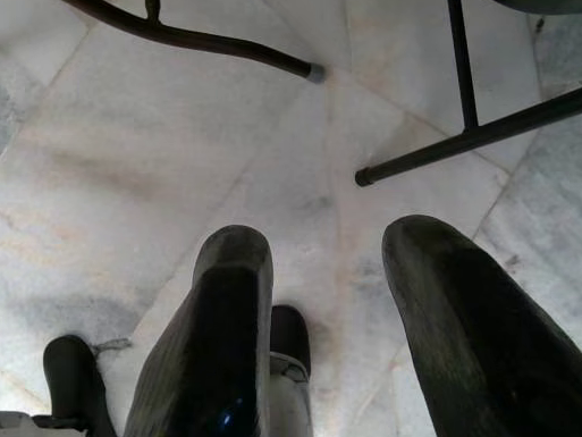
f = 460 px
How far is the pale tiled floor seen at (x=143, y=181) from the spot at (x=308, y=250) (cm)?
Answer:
25.7 cm.
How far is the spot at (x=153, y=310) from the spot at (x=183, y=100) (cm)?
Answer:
30.6 cm.
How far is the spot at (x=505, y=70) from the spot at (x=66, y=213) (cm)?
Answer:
67.6 cm.
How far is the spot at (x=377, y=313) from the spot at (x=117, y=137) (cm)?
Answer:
45.0 cm.
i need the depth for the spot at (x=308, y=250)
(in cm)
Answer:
64.2 cm.
